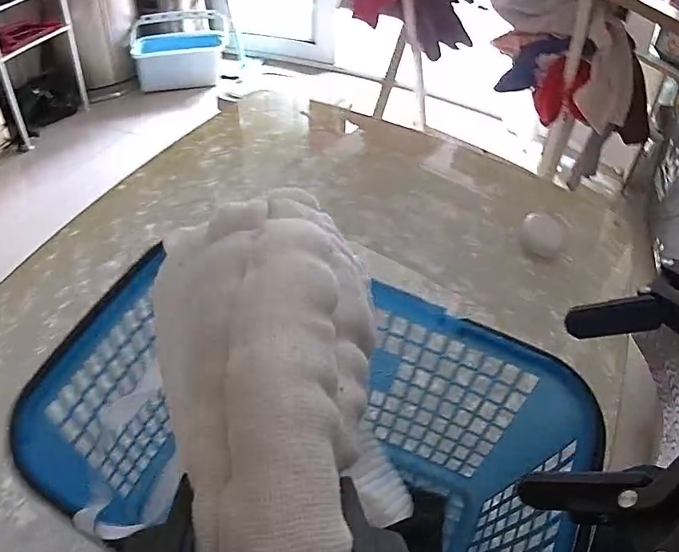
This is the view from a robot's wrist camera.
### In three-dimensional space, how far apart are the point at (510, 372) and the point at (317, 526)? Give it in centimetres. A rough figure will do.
Roughly 20 centimetres.

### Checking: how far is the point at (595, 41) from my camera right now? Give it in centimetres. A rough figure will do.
Roughly 65 centimetres.

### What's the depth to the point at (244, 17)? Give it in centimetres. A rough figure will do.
Roughly 191 centimetres.

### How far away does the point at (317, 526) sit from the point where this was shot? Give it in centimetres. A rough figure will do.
Roughly 8 centimetres.

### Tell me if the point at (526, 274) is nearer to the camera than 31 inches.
Yep.

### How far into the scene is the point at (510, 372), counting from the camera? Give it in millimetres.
Roughly 249 millimetres.

